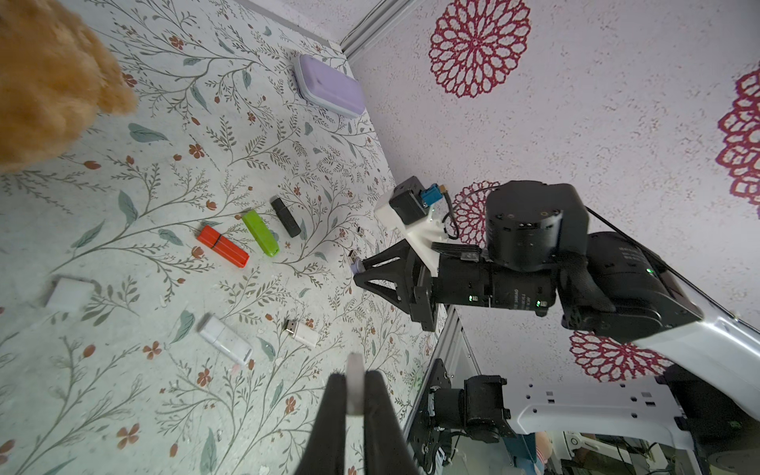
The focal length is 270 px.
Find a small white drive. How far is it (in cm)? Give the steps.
Pixel: (217, 333)
Edge pixels: (204, 323), (249, 358)
Size in the image = sqrt((249 - 204)^2 + (358 - 323)^2) = 57 px
True size ≈ 5.4 cm
Depth = focal length * true size / size in the image = 270 * 5.4 / 57 = 25.6 cm
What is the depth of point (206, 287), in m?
0.259
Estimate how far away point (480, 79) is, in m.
0.624
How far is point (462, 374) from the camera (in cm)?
68.6
